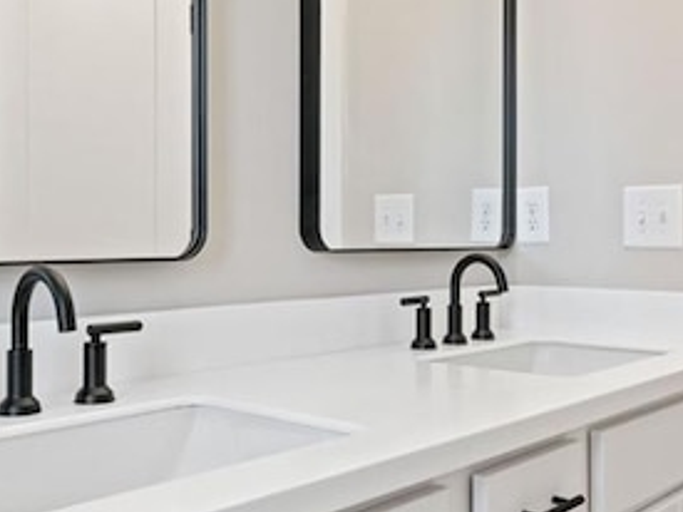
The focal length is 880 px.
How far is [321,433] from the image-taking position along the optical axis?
101 centimetres

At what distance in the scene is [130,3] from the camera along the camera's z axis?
4.22 feet

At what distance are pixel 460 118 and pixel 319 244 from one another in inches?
19.7

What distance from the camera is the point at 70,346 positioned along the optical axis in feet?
3.94

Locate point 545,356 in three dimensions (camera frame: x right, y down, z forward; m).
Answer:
(0.41, 0.20, 1.75)

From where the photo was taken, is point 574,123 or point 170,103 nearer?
point 170,103

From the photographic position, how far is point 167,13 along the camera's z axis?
133cm

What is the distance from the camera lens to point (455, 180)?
6.08 ft

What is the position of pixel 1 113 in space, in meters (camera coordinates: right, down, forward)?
(-0.43, -0.18, 1.15)

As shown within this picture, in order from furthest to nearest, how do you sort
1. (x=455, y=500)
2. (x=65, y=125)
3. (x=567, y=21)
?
(x=567, y=21) → (x=65, y=125) → (x=455, y=500)

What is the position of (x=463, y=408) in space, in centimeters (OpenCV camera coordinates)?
(15, 18, 105)

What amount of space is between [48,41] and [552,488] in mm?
883

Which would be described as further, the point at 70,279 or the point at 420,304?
the point at 420,304

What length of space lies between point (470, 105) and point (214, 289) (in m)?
0.77

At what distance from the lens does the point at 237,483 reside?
0.75m

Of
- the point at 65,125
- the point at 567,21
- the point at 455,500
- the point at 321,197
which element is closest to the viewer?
the point at 455,500

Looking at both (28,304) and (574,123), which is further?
(574,123)

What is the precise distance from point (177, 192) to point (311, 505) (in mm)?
700

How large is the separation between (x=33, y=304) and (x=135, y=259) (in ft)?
0.52

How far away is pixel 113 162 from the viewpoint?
4.20 feet

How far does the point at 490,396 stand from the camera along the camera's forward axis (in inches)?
44.5

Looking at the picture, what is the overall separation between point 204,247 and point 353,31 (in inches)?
21.2

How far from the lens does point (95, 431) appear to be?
41.9 inches
